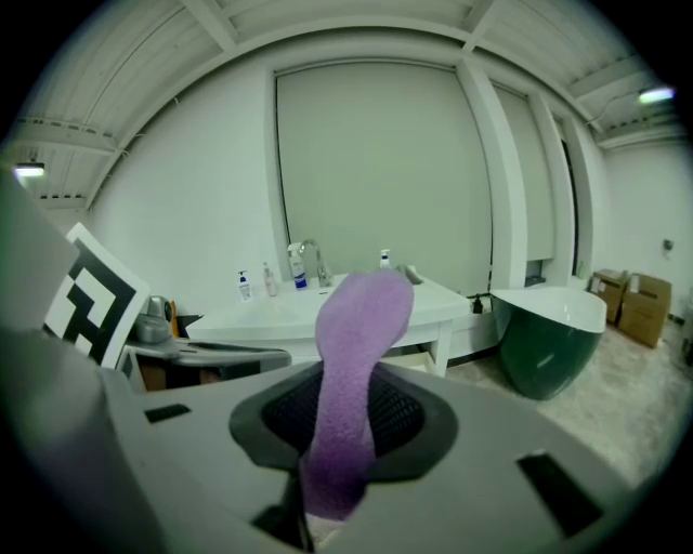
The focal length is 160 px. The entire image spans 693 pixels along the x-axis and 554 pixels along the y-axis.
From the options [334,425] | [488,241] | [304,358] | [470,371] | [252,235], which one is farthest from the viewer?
[488,241]

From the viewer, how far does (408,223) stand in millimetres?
1019

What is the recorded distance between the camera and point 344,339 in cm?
9.7

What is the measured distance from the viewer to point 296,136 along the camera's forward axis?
0.87 meters

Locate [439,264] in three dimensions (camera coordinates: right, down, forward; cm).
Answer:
(64.8, -10.4, 108.8)

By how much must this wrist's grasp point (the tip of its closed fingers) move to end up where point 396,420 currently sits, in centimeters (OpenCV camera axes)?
(3.2, 2.0, -4.0)

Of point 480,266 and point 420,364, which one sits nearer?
point 420,364

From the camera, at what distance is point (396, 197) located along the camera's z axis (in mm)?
976

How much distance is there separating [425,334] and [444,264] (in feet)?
2.65

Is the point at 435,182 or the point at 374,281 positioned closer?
the point at 374,281

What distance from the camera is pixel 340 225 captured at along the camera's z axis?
40.20 inches

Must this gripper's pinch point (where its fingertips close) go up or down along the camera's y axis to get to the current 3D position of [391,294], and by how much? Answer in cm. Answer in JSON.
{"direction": "up", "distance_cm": 4.2}

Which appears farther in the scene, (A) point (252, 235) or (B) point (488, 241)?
(B) point (488, 241)

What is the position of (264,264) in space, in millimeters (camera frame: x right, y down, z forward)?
(-449, -77, 816)

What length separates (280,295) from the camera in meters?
0.82

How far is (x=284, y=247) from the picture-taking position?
98.0 centimetres

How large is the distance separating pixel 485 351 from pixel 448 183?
4.295 feet

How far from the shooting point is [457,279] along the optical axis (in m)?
1.12

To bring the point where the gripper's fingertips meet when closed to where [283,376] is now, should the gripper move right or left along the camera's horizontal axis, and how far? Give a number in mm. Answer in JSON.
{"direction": "left", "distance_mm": 27}

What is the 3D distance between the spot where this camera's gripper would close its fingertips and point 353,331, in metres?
0.02

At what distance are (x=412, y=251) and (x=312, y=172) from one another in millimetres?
842

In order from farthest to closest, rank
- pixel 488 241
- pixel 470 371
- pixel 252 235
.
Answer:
pixel 488 241, pixel 470 371, pixel 252 235

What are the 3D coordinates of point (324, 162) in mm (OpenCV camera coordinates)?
(-158, -748, 919)

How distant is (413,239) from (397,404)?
110.9 cm

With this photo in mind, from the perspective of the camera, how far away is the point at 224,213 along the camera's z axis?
0.83 m

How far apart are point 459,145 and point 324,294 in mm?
1410

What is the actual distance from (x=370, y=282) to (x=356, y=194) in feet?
3.33
